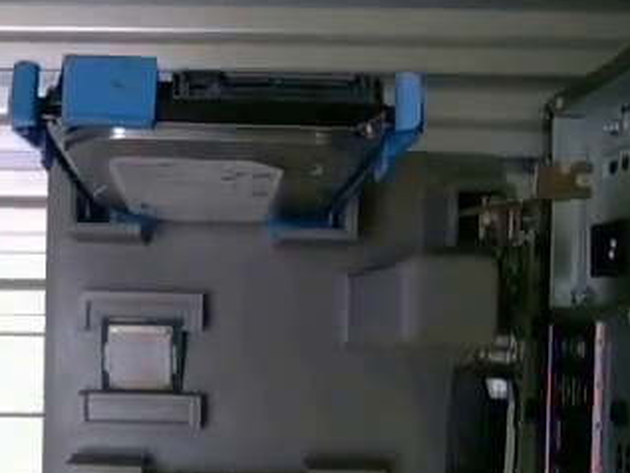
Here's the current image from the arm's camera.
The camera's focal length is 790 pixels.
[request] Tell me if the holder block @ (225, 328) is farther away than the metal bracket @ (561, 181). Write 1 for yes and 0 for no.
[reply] 1
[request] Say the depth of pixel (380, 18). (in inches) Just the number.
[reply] 15.7
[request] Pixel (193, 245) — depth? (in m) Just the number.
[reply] 0.365
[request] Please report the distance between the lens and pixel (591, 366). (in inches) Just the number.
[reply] 13.6
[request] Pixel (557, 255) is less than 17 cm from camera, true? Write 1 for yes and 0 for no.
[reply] 0
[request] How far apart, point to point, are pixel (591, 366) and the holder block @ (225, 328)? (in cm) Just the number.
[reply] 15.9
